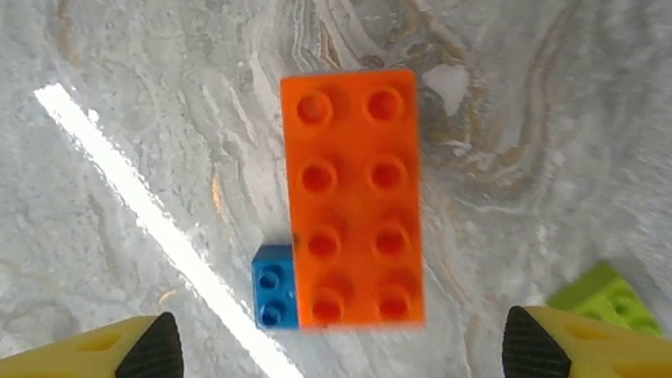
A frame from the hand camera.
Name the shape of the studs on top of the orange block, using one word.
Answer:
Round
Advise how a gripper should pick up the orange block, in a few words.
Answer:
Grip it by its two long sides.
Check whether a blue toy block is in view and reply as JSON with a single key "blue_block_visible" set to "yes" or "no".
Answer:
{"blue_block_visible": "yes"}
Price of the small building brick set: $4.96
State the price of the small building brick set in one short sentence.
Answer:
The small building brick set costs $4.96.
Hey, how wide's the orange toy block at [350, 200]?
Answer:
Approx. 31 millimetres.
